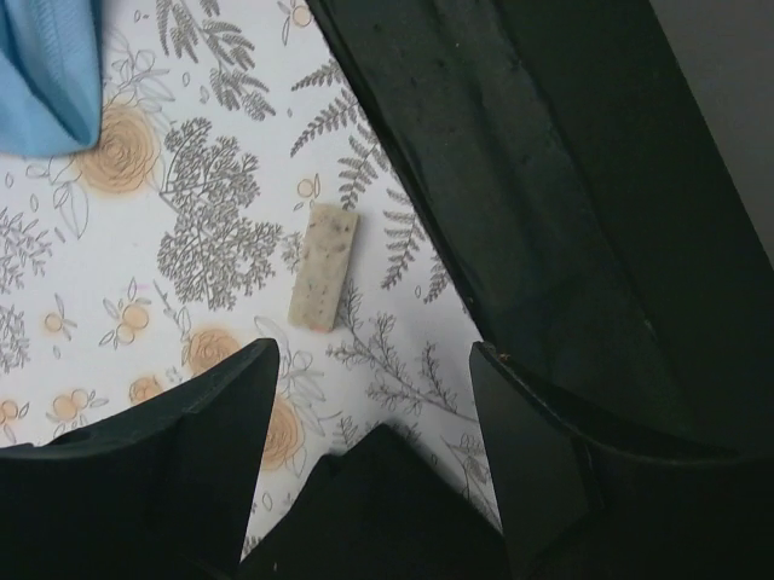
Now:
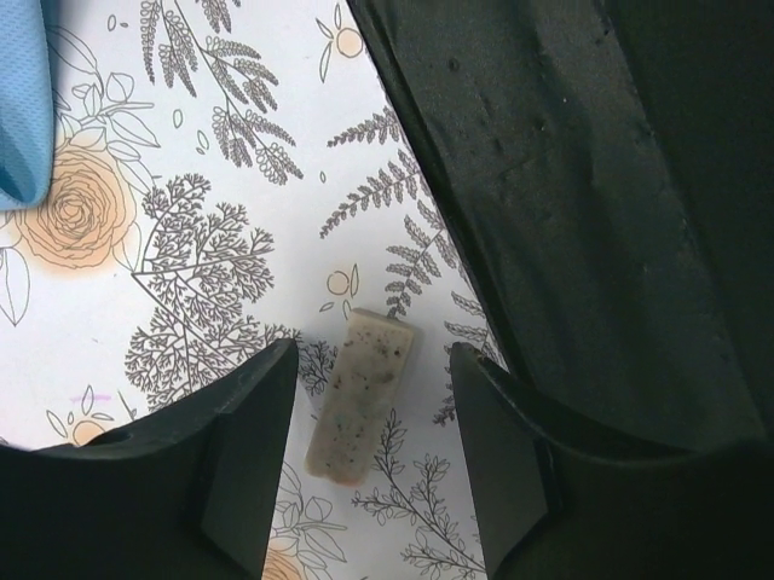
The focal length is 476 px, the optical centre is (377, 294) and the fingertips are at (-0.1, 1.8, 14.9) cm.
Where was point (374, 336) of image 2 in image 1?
[330, 218]
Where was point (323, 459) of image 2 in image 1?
[300, 312]
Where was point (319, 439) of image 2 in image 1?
[296, 296]
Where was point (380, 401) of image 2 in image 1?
[337, 266]
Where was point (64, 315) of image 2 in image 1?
[113, 228]
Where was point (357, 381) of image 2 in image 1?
[320, 252]
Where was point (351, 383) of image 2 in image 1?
[316, 254]
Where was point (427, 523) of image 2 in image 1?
[383, 366]
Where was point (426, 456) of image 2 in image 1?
[378, 313]
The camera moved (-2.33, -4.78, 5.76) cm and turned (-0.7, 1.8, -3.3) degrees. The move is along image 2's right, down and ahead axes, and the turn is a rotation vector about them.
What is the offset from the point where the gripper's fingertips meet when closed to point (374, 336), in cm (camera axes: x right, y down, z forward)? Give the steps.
Same point in image 1: (330, 218)
Lens distortion: small
Without the rotation = (330, 218) rotated by (0.7, -1.8, 3.3) degrees = (319, 209)
Shift in y = 209 - 336 = -127 px
Pixels from centre = 209 - 294 = -85 px
Depth = (focal length * move down - pixels from centre * move ahead) / shift = (476 * (-4.78) - (-85) * 5.76) / (-127) = (-2275.28 - (-489.6)) / (-127) = -1785.68 / (-127) = 14.1 cm
Right of the camera = (x - centre x) * depth / focal length = (374 - 377) * 14.1 / 476 = -0.1 cm
Down from the camera = (y - centre y) * depth / focal length = (336 - 294) * 14.1 / 476 = 1.2 cm
Offset = (right, down, depth) - fingertips = (-0.1, 1.2, 14.1) - (-0.1, 1.8, 14.9) = (0.0, -0.6, -0.8) cm
Would closing now pinch that exact spot? yes
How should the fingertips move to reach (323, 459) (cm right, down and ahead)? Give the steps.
Same point in image 1: (300, 312)
Lens distortion: small
Without the rotation = (300, 312) rotated by (0.7, -1.8, 3.3) degrees = (284, 301)
Shift in y = 301 - 459 = -158 px
Pixels from centre = 301 - 294 = 7 px
Depth = (focal length * move down - pixels from centre * move ahead) / shift = (476 * (-4.78) - 7 * 5.76) / (-158) = (-2275.28 - 40.32) / (-158) = -2315.6 / (-158) = 14.7 cm
Right of the camera = (x - centre x) * depth / focal length = (323 - 377) * 14.7 / 476 = -1.7 cm
Down from the camera = (y - centre y) * depth / focal length = (459 - 294) * 14.7 / 476 = 5.1 cm
Offset = (right, down, depth) - fingertips = (-1.7, 5.1, 14.7) - (-0.1, 1.8, 14.9) = (-1.6, 3.3, -0.2) cm
Would closing now pinch that exact spot? no
